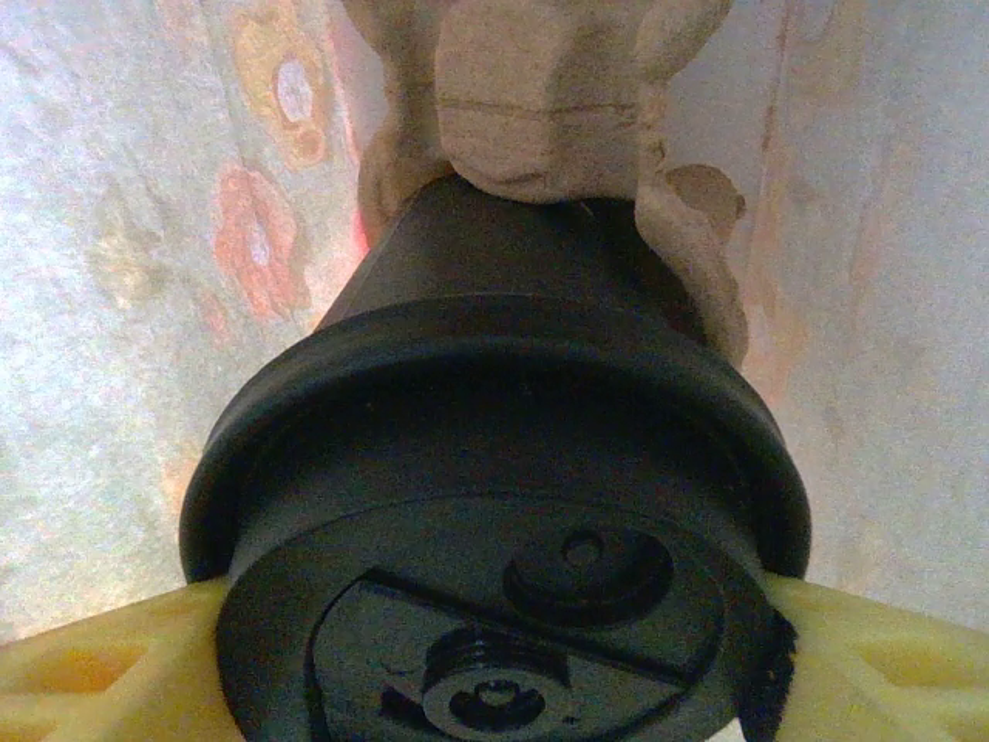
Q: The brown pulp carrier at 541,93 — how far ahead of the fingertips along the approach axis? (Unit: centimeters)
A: 5 centimetres
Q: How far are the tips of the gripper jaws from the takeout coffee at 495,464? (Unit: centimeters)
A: 4 centimetres
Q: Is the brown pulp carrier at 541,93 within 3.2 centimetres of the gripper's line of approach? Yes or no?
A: No
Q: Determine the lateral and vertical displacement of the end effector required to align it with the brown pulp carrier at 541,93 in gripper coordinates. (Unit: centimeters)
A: Right by 1 centimetre, up by 7 centimetres
